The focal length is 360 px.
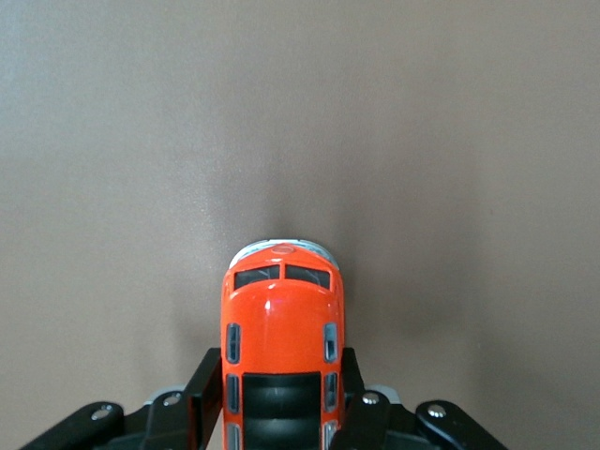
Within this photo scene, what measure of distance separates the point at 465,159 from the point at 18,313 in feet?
0.754

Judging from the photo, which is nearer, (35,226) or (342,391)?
(342,391)

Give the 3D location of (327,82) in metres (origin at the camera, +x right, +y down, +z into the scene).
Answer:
(0.012, -0.071, 0.175)

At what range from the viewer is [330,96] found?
175 mm

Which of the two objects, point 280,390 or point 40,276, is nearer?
point 280,390

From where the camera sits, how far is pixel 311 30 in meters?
0.174

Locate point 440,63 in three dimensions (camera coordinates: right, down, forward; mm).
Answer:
(67, -81, 176)

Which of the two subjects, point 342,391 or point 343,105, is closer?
point 342,391

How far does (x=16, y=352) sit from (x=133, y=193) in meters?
0.095

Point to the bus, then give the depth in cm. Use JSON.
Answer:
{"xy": [281, 329], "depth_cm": 13.1}

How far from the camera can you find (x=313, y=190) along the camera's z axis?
17.6 centimetres

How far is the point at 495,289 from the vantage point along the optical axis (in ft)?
0.594

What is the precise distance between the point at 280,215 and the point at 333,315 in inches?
2.34

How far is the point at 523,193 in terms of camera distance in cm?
18.0

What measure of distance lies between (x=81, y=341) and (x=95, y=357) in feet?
0.034

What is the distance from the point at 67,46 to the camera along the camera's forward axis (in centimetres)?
17.0

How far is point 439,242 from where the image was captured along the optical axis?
179mm

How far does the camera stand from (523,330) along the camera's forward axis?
18.2 centimetres
